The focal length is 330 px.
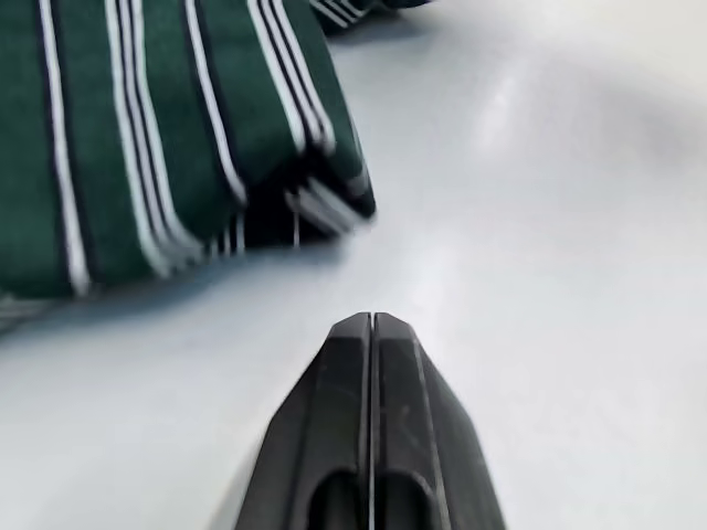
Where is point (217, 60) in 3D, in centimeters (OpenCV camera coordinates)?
(-4.4, -6.9, 10.2)

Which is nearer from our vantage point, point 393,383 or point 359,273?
point 393,383

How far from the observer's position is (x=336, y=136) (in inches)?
4.03

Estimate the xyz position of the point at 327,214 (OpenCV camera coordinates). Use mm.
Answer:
(-12, -26, 117)

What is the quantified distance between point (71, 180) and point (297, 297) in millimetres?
70

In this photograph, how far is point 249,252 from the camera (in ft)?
0.392

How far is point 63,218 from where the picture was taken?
3.46 inches

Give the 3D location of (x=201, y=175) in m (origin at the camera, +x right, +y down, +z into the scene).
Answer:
(-0.045, -0.032, 0.094)

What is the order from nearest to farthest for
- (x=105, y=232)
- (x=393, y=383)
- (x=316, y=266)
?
(x=393, y=383), (x=105, y=232), (x=316, y=266)

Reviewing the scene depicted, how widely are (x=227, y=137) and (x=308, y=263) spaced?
0.047 m

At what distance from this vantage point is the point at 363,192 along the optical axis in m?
0.115

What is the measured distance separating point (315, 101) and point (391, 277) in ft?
0.207

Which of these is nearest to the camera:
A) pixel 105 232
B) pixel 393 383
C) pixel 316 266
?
pixel 393 383

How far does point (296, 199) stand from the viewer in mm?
113

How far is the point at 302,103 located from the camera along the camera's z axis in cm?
10.1

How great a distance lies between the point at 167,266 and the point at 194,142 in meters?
0.036

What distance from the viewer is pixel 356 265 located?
0.409ft

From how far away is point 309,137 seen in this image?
0.325ft

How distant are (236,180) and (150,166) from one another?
0.024 m

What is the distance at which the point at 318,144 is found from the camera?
101 millimetres

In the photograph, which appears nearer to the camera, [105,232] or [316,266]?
[105,232]

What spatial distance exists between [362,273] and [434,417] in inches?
2.79

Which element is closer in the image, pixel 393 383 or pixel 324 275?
pixel 393 383
